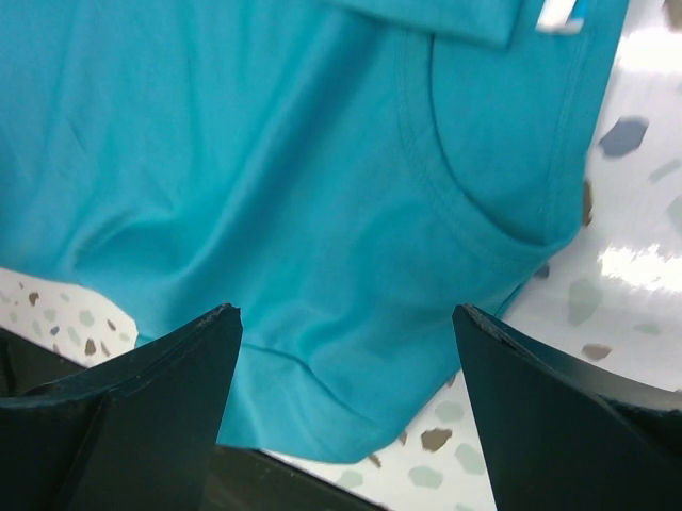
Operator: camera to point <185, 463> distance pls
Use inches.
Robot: 3.9 inches.
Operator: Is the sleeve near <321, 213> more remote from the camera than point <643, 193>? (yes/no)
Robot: Yes.
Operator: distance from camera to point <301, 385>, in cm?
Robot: 23.9 centimetres.
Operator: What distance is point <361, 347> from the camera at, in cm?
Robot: 21.6 centimetres.
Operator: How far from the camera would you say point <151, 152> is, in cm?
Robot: 24.4 centimetres.
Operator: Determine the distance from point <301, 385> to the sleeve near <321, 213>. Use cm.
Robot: 10.1 centimetres.
